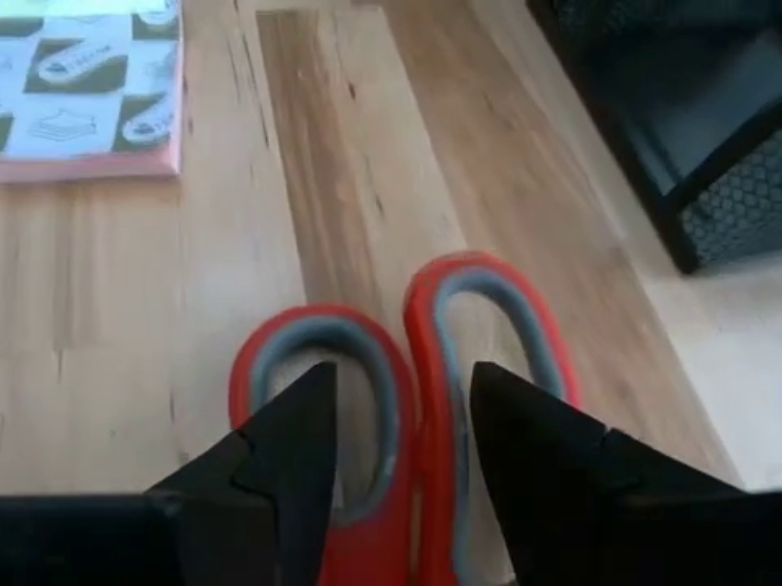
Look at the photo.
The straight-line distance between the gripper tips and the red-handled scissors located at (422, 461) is 0.6 in.
